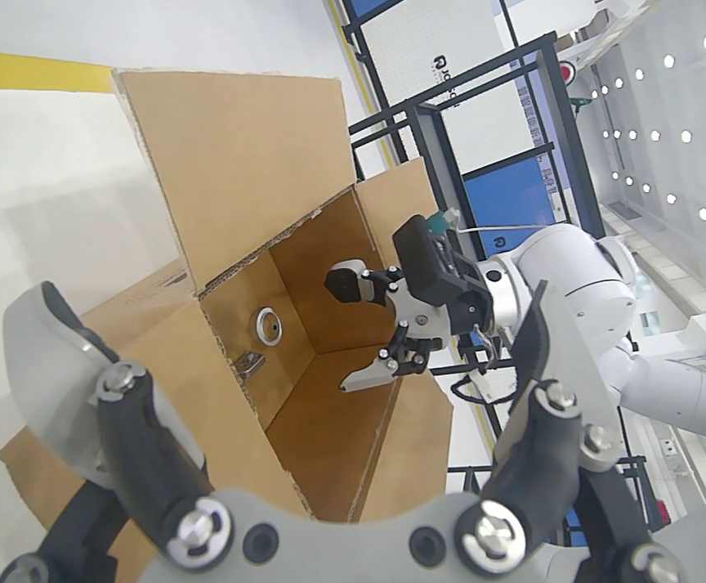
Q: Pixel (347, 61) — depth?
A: Around 284.2 centimeters.
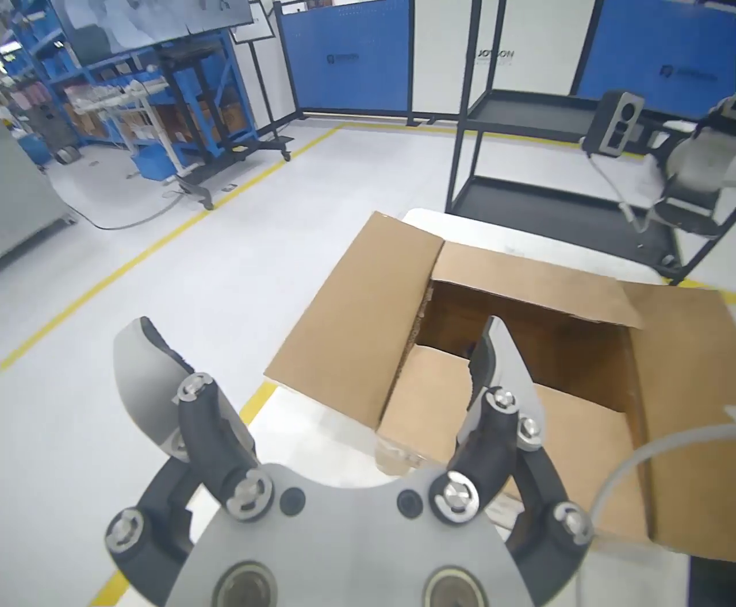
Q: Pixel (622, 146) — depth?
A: Around 28.0 centimeters.
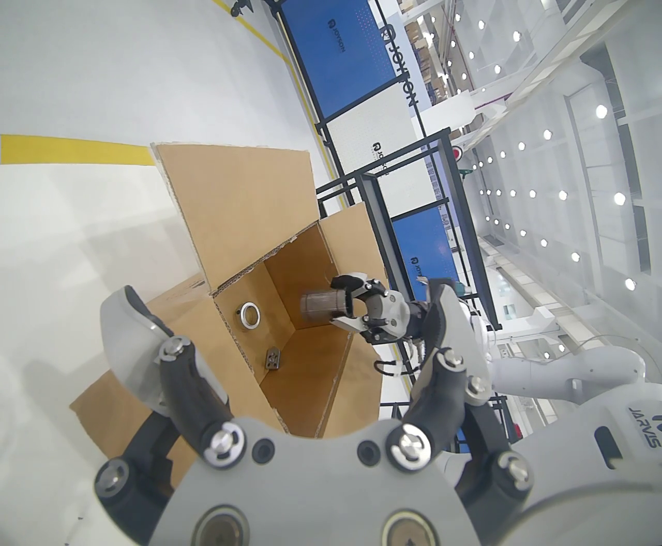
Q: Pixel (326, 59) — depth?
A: Around 280.8 centimeters.
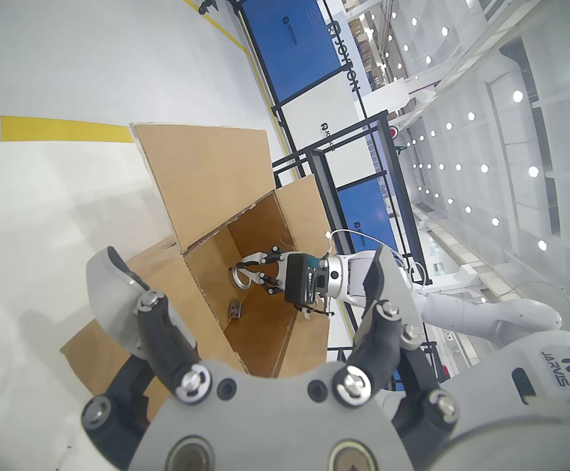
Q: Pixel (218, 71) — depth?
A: Around 203.0 centimeters.
